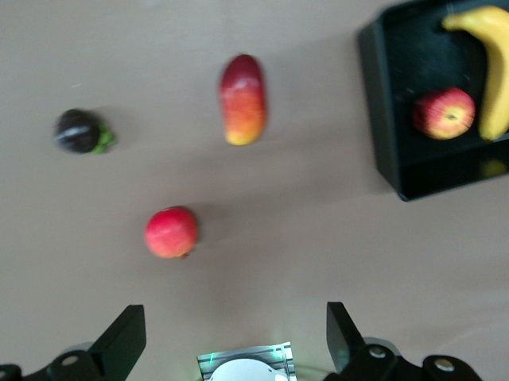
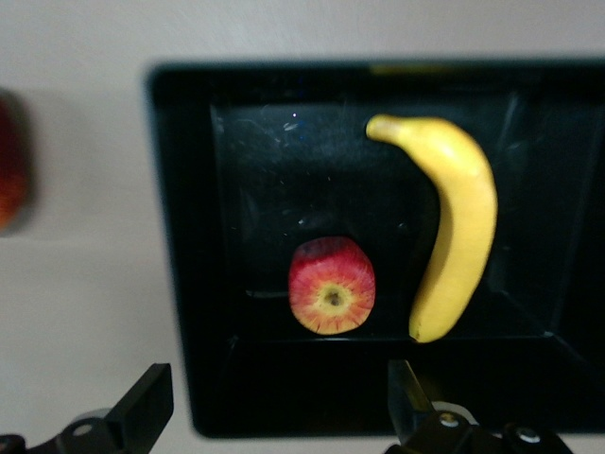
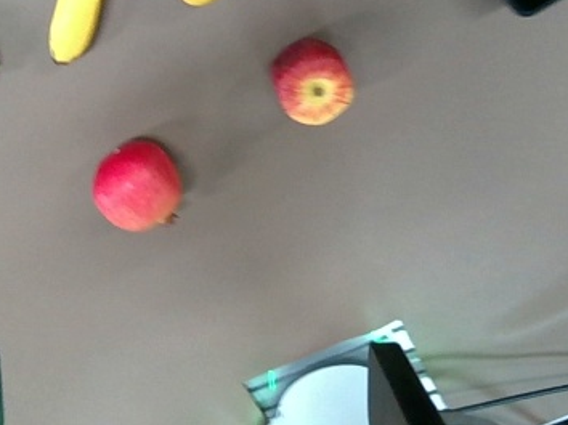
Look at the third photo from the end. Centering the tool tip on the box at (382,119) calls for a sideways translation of 18 centimeters to the right.
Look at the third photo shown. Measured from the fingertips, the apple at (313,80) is 36 centimeters away.
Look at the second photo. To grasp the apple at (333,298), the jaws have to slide right.
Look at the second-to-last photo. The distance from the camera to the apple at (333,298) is 26 centimeters.
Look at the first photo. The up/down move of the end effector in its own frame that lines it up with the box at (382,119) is 14 centimeters up.
